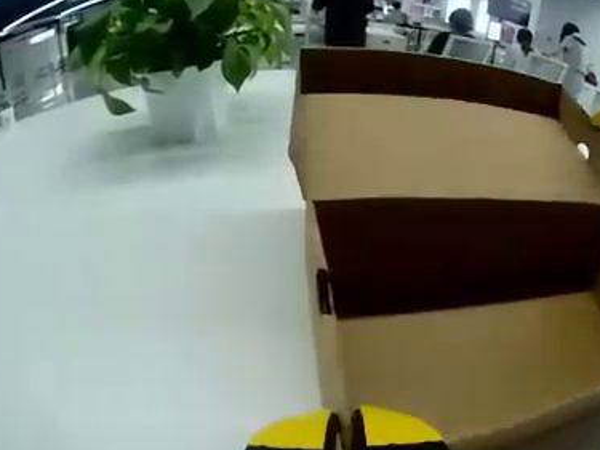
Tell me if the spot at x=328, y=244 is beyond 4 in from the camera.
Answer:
yes
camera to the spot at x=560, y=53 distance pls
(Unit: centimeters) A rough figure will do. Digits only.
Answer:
251
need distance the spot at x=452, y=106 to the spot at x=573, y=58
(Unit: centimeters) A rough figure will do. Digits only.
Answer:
383
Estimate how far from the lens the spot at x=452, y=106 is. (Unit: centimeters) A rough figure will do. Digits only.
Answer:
29
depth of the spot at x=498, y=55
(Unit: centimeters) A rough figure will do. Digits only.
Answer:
293
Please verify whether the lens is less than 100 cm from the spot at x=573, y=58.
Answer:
no
